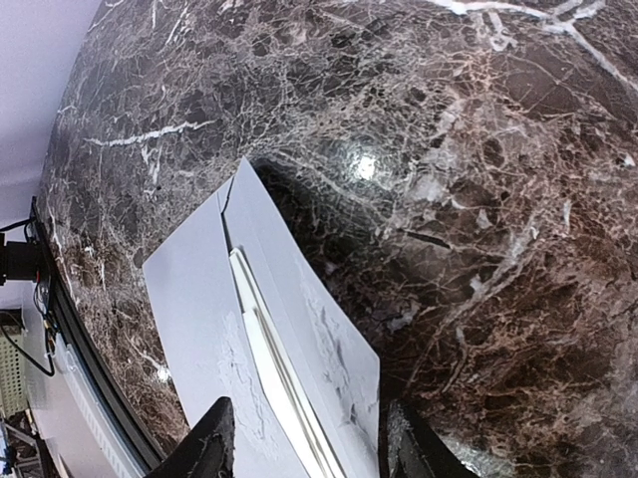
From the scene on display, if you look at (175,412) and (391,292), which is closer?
(391,292)

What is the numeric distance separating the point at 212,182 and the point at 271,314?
8.6cm

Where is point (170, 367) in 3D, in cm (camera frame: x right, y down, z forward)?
(-9.2, 8.5, 20.3)

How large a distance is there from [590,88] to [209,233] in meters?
0.192

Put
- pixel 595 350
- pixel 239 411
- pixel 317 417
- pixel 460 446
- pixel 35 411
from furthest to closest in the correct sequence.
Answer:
1. pixel 35 411
2. pixel 239 411
3. pixel 317 417
4. pixel 460 446
5. pixel 595 350

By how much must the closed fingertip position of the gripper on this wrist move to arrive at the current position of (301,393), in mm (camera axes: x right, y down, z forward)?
(-4, 19, 52)

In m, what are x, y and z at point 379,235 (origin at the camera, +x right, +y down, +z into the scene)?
(0.027, -0.002, 0.132)

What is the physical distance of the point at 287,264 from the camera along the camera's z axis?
0.149 meters

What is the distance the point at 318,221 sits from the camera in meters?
0.149

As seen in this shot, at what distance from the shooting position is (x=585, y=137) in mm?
88

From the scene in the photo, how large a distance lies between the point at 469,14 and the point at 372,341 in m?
0.143

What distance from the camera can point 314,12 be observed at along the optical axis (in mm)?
158

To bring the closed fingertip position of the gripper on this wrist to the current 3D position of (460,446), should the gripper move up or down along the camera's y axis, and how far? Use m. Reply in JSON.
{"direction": "down", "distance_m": 0.027}

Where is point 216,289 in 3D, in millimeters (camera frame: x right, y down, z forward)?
(-49, 26, 176)

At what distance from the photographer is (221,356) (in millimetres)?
171

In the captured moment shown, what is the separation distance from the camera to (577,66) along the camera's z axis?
88mm

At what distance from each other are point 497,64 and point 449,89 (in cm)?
2.3

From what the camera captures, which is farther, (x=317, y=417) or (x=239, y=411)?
(x=239, y=411)

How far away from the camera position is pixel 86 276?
309 millimetres

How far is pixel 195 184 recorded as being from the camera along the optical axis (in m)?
0.200

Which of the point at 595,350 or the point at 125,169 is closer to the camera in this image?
the point at 595,350

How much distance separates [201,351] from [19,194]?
2.147ft

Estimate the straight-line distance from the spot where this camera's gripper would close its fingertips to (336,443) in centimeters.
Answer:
5.5

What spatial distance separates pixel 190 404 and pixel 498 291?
18.4 cm

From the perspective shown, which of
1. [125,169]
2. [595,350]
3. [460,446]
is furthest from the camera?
[125,169]

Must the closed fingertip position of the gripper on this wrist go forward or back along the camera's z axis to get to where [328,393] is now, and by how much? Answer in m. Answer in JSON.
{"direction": "forward", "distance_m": 0.041}

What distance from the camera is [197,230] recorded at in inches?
7.51
